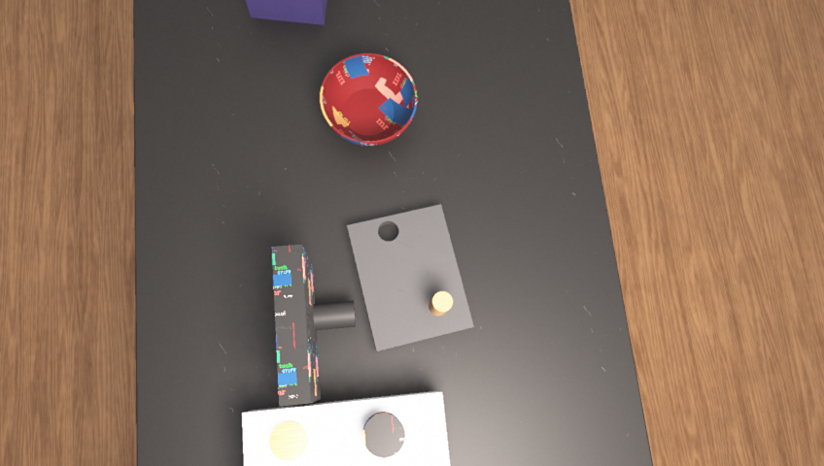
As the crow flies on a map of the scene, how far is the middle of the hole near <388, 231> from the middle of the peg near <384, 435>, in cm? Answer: 21.1
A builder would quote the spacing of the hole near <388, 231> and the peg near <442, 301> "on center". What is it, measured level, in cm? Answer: 9.9
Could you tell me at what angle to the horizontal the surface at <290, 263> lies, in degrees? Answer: 0
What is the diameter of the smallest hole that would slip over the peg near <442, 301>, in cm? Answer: 2.1
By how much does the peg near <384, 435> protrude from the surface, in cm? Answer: 2.9
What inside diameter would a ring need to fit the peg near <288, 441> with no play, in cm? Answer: 3.6
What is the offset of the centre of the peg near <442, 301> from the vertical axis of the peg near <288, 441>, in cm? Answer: 20.0
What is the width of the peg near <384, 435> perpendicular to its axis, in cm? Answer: 3.9
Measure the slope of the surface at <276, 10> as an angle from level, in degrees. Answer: 90
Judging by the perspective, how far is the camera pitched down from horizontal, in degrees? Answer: 76
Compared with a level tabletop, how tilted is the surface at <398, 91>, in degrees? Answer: 50
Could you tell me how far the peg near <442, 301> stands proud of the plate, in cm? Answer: 4.4
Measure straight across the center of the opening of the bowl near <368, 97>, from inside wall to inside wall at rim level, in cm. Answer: 10.4
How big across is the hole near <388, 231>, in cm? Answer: 2.3
